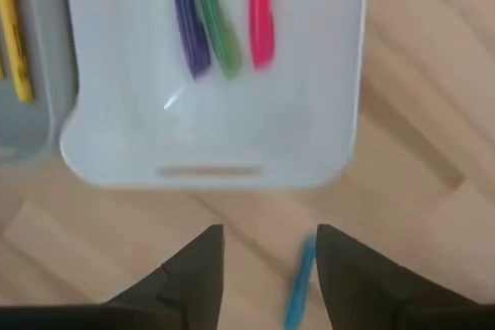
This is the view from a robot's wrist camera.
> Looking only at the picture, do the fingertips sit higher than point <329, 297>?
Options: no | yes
yes
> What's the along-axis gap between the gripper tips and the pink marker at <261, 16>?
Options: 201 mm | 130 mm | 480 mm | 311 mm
130 mm
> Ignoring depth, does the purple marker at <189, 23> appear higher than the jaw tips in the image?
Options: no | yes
yes
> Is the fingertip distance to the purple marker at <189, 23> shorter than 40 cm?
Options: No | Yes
Yes
